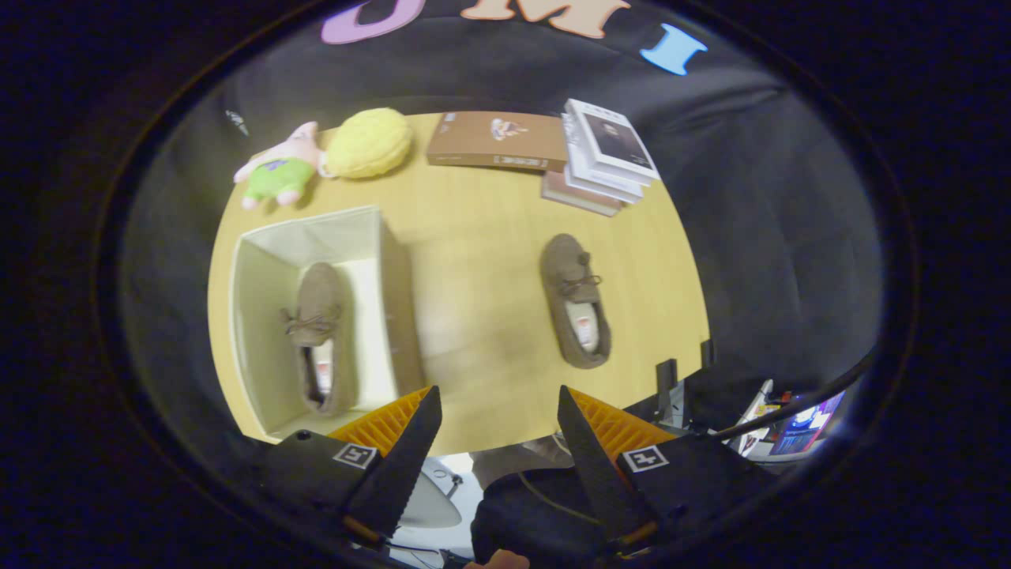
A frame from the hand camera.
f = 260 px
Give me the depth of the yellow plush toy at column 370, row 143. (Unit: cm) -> 30.6 centimetres
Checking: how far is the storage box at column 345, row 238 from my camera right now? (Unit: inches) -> 10.5 inches
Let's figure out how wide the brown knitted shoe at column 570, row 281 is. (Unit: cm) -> 7.6 centimetres
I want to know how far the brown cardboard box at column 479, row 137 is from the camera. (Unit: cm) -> 39.5 centimetres
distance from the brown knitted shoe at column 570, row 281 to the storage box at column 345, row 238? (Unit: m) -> 0.306 metres
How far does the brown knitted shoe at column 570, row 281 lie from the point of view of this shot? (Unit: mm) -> 354 millimetres
